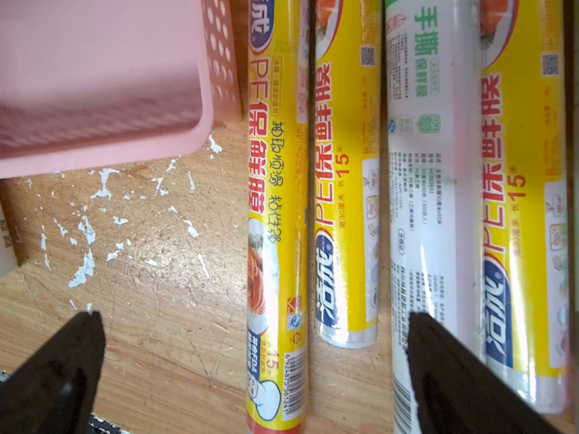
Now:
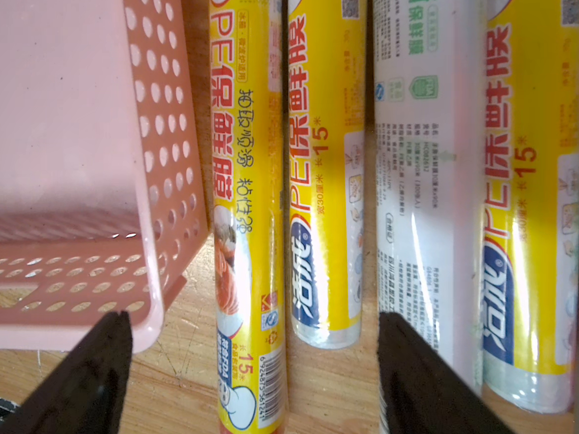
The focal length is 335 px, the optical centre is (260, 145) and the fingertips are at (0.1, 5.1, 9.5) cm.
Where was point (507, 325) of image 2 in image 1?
[507, 332]
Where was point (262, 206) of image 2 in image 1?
[290, 220]
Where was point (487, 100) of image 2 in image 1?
[483, 135]
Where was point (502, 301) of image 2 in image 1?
[502, 310]
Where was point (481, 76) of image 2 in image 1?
[477, 114]
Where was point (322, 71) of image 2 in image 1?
[344, 108]
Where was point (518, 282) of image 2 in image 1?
[514, 293]
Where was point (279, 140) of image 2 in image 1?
[305, 164]
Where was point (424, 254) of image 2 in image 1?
[430, 264]
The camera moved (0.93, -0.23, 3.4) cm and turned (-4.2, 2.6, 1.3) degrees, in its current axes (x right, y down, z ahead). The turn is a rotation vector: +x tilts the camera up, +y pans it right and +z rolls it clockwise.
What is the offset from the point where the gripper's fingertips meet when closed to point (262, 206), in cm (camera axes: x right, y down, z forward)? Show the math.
Match in image 1: (290, 220)
Lens distortion: small
Without the rotation = (290, 220) rotated by (4.2, -2.6, -1.3) degrees = (276, 194)
Disparity in x = 276 - 262 = 14 px
Pixels from centre = 276 - 260 = 16 px
Depth = (focal length · move right - pixels from centre · move ahead) / disparity = (335 · 0.93 - 16 · 3.4) / 14 = (311.55 - 54.4) / 14 = 257.15 / 14 = 18.4 cm
Right of the camera ≈ 0.1 cm
Down from the camera ≈ 3.1 cm
Offset = (right, down, depth) - fingertips = (0.1, 3.1, 18.4) - (0.1, 5.1, 9.5) = (0.0, -2.0, 8.9) cm
Between the fingers? no
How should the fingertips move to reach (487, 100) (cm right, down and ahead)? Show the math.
Match in image 1: (483, 135)
Lens distortion: small
Without the rotation = (483, 135) rotated by (4.2, -2.6, -1.3) degrees = (462, 106)
Disparity in x = 462 - 487 = -25 px
Pixels from centre = 462 - 260 = 202 px
Depth = (focal length · move right - pixels from centre · move ahead) / disparity = (335 · 0.93 - 202 · 3.4) / (-25) = (311.55 - 686.8) / (-25) = -375.25 / (-25) = 15.0 cm
Right of the camera = (x - centre x) · depth / focal length = (487 - 260) · 15.0 / 335 = 10.2 cm
Down from the camera = (y - centre y) · depth / focal length = (100 - 145) · 15.0 / 335 = -2.0 cm
Offset = (right, down, depth) - fingertips = (10.2, -2.0, 15.0) - (0.1, 5.1, 9.5) = (10.1, -7.1, 5.5) cm
Between the fingers? no
